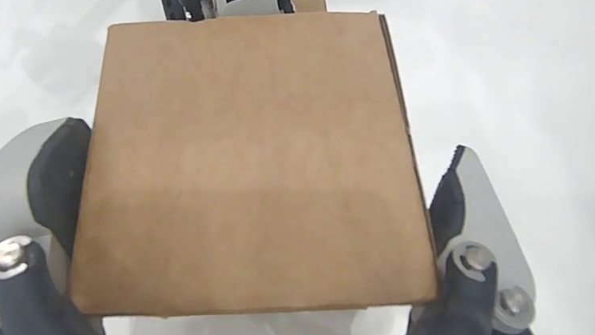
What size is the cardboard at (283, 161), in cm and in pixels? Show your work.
Actual span ≈ 8.1 cm
Edge pixels: (86, 171), (413, 156)
Apparent span = √((413 − 86)² + (171 − 156)²) = 327 px
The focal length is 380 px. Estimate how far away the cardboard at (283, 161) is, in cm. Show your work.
Depth = focal length × actual span / apparent span = 380 × 8.1 / 327 = 9.4 cm
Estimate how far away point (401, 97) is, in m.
0.102
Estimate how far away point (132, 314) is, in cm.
8.1
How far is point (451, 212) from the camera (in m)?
0.094
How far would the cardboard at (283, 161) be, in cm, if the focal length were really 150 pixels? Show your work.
Depth = focal length × actual span / apparent span = 150 × 8.1 / 327 = 3.7 cm
